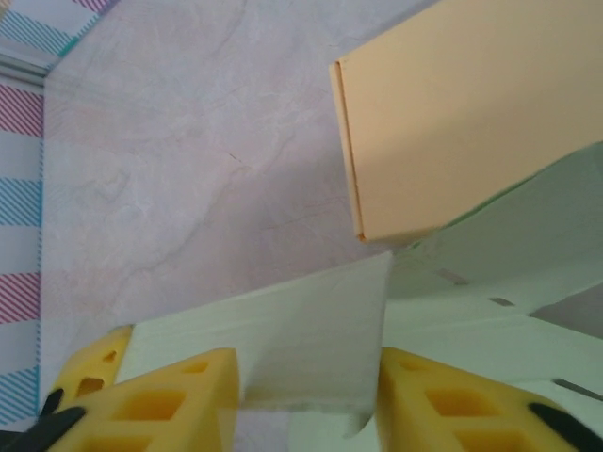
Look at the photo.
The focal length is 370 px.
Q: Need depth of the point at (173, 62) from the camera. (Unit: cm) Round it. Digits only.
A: 39
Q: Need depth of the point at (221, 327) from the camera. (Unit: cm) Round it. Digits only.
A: 13
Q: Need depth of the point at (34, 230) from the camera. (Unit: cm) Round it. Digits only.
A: 69
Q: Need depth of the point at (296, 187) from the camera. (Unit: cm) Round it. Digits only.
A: 27
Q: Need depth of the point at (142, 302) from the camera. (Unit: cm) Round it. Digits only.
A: 41
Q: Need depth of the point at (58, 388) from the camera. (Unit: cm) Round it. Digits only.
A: 16
